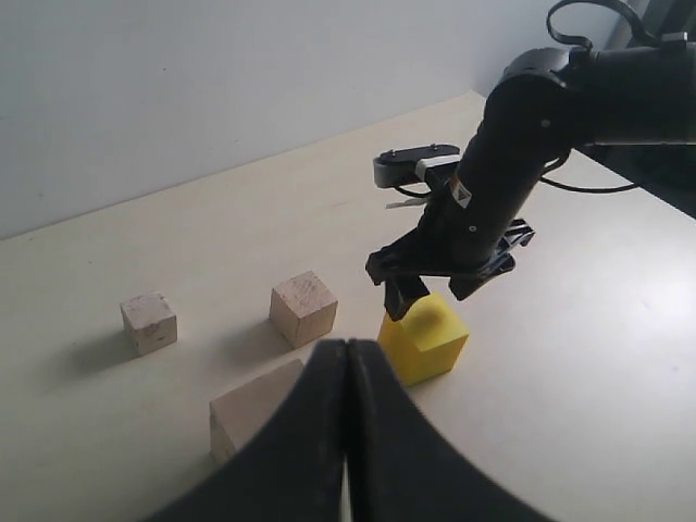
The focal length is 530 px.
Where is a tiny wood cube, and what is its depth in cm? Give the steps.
Location: (302, 305)
Edge pixels: (284, 281), (321, 335)
Apparent span = √((321 − 284)² + (335 − 281)²) = 65 px
Physical span ≈ 7.0 cm
Distance = focal length × physical span / apparent span = 530 × 7.0 / 65 = 57.1 cm
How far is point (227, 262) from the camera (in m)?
0.630
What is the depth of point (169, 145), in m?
0.677
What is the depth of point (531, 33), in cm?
109.5
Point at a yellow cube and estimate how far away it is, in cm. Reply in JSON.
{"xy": [421, 345], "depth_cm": 50.6}
